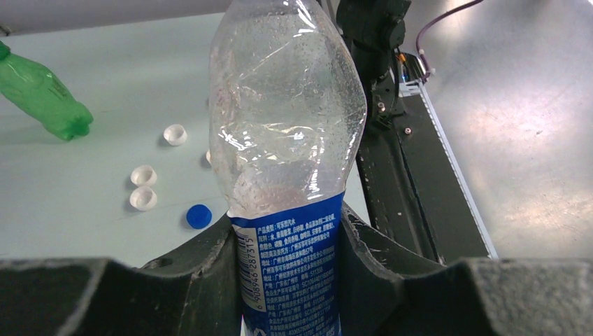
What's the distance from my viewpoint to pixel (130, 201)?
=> about 0.394 m
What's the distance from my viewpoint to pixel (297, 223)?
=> about 0.098 m
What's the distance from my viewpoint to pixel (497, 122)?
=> about 0.443 m
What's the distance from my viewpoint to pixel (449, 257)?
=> about 0.344 m
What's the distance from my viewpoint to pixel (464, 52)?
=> about 0.526 m
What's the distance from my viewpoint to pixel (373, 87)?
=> about 0.468 m
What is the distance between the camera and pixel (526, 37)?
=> about 0.537 m
